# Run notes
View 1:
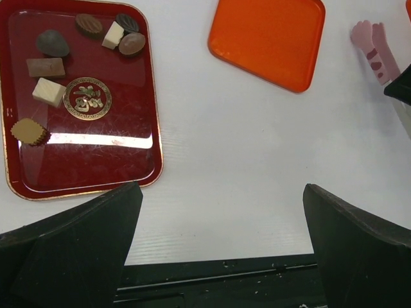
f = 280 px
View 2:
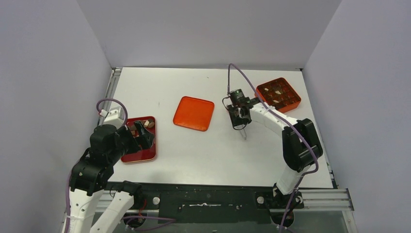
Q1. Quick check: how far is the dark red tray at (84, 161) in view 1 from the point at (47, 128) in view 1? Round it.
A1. roughly 6cm

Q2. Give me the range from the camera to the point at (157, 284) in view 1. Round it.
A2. roughly 37cm

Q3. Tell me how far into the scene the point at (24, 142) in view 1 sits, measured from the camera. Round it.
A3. roughly 33cm

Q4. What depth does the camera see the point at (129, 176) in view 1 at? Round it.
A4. roughly 37cm

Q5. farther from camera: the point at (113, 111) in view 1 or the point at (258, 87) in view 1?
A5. the point at (258, 87) in view 1

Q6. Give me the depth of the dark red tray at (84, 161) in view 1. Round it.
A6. roughly 36cm

